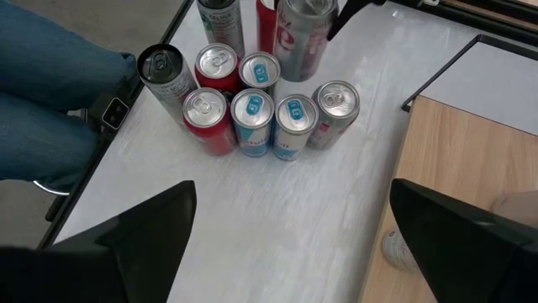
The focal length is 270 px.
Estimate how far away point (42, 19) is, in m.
0.623
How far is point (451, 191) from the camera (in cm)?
38.8
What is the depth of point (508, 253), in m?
0.061
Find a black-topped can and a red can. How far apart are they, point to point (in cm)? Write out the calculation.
Black-topped can: pixel (165, 74), depth ≈ 31.3 cm
Red can: pixel (206, 108), depth ≈ 33.7 cm
Gap in the image plane ≈ 5.6 cm
Depth gap = 33.7 - 31.3 = 2.4 cm
Distance = sqrt(gap in the image plane^2 + depth gap^2) = sqrt(5.6^2 + 2.4^2) = 6.1 cm
